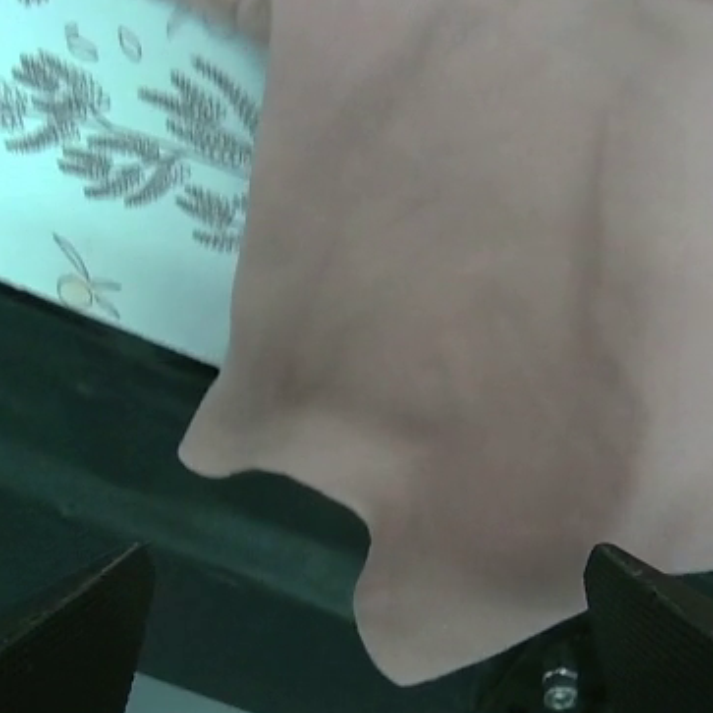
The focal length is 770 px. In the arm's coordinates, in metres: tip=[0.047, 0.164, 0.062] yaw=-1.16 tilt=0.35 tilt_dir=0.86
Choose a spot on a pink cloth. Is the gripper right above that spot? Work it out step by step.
Pink cloth: pixel (623, 264)
Where the gripper would land: (400, 440)
Gap right in the picture ≈ 0.046 m
Gap up in the picture ≈ 0.045 m
Picture right, in the arm's axes = (cos(yaw), sin(yaw)) = (cos(-1.16), sin(-1.16)) = (0.399, -0.917)
Picture up, in the arm's axes = (-sin(yaw), cos(yaw)) = (0.917, 0.399)
Move = gap right × picture right + gap up × picture up = 0.046 × (0.399, -0.917) + 0.045 × (0.917, 0.399) = (0.060, -0.024) m
New position = tip + move = (0.047, 0.164) + (0.060, -0.024) = (0.107, 0.140) m
Length of the move = √(0.060² + (-0.024)²) = 0.065 m
Lined up (within 0.02 m)? 0.065 ≥ 0.02, so no
